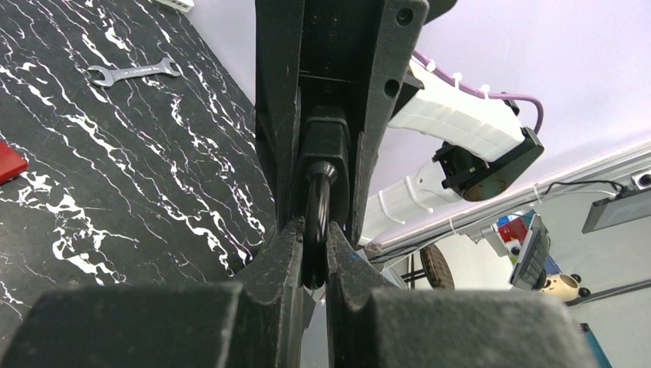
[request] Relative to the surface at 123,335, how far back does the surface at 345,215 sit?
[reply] Around 13.1 centimetres, I think.
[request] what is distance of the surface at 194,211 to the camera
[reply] The depth is 50.8 centimetres.
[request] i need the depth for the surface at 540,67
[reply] About 66.4 centimetres.
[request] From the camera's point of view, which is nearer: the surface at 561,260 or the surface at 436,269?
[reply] Pretty sure it's the surface at 436,269.
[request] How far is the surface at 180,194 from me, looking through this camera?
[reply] The camera is 50.0 centimetres from the surface at 180,194.
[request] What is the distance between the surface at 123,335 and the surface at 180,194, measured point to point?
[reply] Approximately 50.7 centimetres.
